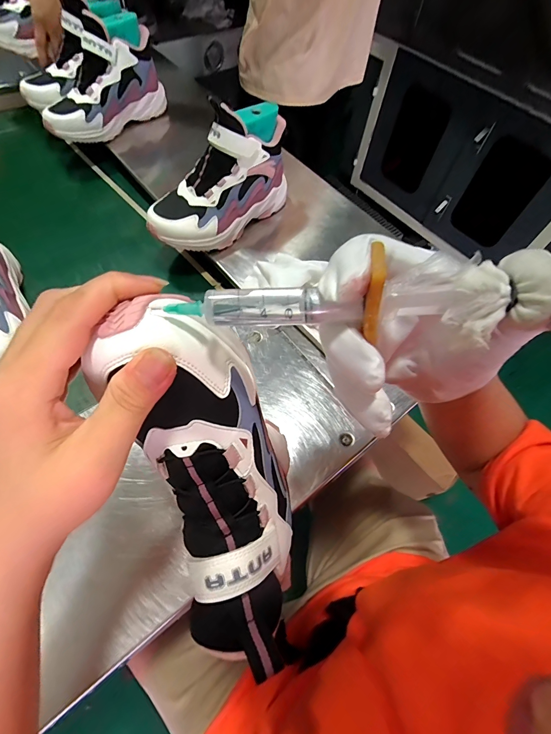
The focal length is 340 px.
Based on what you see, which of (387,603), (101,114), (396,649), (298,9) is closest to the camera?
(396,649)

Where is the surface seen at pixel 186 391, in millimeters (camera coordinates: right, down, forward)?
(-46, 13, 174)

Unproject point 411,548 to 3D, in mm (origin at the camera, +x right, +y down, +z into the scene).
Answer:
(191, 256, 473)

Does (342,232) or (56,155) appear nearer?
(342,232)

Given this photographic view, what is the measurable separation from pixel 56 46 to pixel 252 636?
99.6cm

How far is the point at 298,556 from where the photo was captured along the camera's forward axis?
1.853ft

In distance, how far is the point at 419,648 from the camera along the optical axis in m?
0.217

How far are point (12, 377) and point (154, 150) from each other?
780mm

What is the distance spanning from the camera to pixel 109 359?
15.8cm

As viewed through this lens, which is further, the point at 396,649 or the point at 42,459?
the point at 396,649

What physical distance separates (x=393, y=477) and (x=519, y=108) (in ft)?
4.426

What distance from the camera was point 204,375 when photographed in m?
0.174

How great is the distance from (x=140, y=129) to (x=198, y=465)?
779 millimetres

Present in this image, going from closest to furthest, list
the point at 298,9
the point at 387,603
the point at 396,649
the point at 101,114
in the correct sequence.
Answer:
1. the point at 396,649
2. the point at 387,603
3. the point at 101,114
4. the point at 298,9

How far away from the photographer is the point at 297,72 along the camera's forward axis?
798 millimetres

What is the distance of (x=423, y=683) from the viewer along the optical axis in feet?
0.650

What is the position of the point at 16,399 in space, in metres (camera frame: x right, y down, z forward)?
(-0.105, 0.013, 0.136)

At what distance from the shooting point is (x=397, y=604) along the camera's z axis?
10.33 inches

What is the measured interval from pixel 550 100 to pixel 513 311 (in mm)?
1569

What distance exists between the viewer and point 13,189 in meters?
0.789

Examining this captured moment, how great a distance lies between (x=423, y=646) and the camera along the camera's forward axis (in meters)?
0.216

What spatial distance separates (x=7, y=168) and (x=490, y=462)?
1077 millimetres
